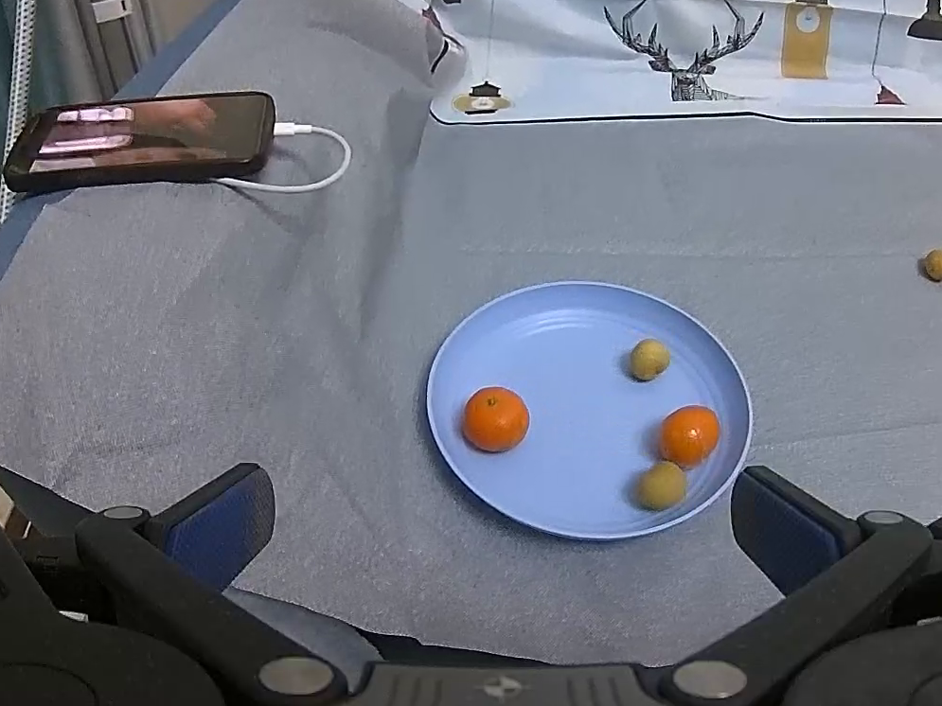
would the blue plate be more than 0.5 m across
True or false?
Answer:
False
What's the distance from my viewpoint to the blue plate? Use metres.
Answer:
0.391
